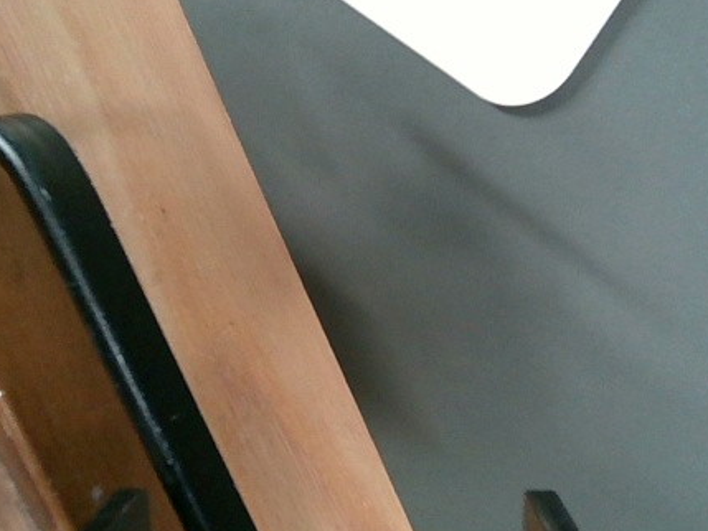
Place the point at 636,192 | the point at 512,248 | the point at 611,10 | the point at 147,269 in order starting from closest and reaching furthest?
the point at 147,269
the point at 611,10
the point at 636,192
the point at 512,248

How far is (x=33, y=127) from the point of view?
133 mm

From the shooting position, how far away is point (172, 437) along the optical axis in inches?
5.16

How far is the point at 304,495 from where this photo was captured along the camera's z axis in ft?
0.69

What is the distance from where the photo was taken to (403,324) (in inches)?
16.30

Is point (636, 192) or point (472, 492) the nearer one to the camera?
point (636, 192)

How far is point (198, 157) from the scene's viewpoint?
8.43 inches

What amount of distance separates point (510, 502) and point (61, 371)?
343mm

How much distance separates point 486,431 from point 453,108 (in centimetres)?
20.5

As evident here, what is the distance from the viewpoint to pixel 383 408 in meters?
0.44

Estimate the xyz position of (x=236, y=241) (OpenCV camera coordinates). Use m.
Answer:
(-0.040, -0.008, 0.220)

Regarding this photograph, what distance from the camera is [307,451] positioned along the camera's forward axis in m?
0.22

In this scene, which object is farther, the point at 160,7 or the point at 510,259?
the point at 510,259

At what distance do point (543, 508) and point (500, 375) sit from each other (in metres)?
0.27

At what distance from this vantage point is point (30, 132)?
5.19 inches

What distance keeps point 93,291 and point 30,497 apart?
53mm

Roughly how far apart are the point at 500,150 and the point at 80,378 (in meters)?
0.26

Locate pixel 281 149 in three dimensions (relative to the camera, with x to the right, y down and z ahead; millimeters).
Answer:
(-47, -76, 418)

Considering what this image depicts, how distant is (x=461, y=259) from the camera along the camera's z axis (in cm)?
38.1

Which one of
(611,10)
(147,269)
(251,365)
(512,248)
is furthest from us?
(512,248)

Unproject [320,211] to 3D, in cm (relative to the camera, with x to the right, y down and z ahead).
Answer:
(-2.1, -3.5, 41.8)

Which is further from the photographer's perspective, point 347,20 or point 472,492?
point 472,492
